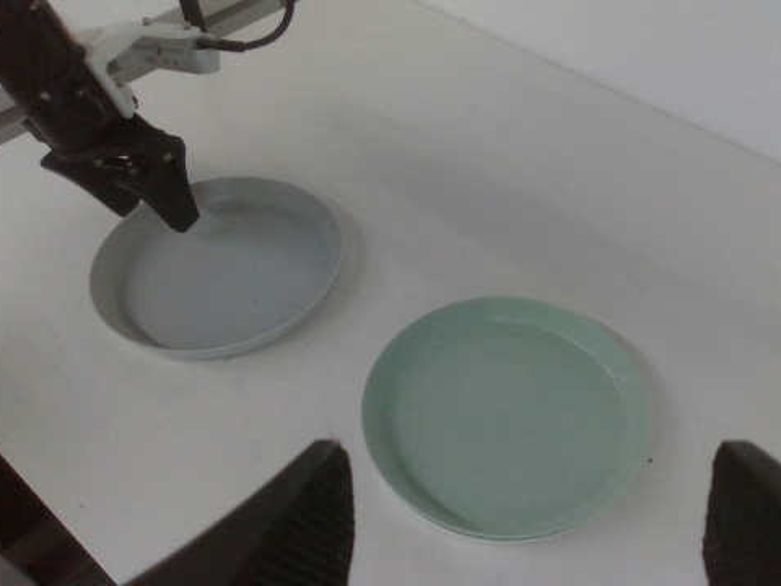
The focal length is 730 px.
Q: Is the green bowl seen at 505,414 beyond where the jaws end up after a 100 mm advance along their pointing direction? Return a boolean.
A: true
